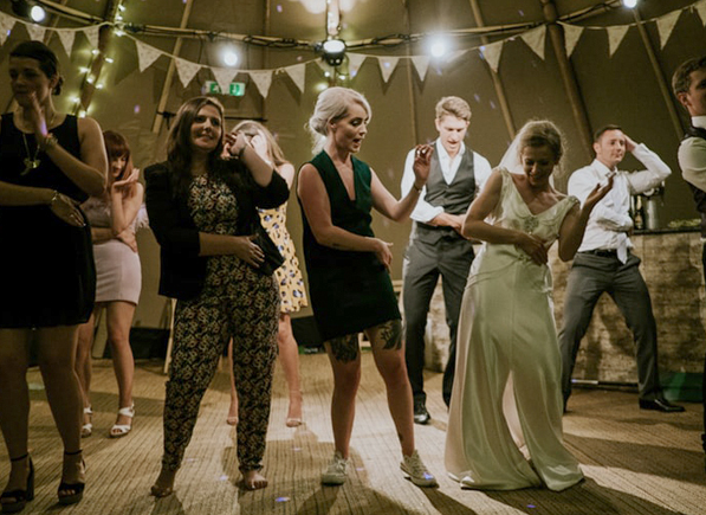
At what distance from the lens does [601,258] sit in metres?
3.34

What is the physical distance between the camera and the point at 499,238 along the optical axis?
220 cm

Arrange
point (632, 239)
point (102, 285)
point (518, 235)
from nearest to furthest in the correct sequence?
point (518, 235), point (102, 285), point (632, 239)

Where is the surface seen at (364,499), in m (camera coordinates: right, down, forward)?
(0.04, 0.79, 1.98)

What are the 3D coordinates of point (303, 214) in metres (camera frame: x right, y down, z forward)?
(-0.18, -0.15, 2.13)

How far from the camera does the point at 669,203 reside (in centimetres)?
514

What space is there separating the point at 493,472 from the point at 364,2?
197 inches

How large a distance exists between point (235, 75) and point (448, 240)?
3.57 metres

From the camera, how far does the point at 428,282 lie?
10.4 ft

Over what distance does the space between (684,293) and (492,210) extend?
2.04m

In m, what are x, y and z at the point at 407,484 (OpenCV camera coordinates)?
(0.19, 0.80, 2.11)

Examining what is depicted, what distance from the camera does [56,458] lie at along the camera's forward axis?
8.13 ft

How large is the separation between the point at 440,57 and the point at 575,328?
3439mm

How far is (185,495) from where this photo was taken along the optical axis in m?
2.03

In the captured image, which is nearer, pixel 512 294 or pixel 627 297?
pixel 512 294

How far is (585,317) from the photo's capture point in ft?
10.8

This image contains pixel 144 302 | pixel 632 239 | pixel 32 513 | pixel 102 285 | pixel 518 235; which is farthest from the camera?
pixel 144 302

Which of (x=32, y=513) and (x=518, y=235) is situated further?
(x=518, y=235)

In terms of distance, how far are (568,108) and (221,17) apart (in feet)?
11.3

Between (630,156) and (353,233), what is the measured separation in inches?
166

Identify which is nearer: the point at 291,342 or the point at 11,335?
the point at 11,335

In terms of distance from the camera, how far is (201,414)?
3.36 meters

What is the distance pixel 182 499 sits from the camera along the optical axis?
1.99 m
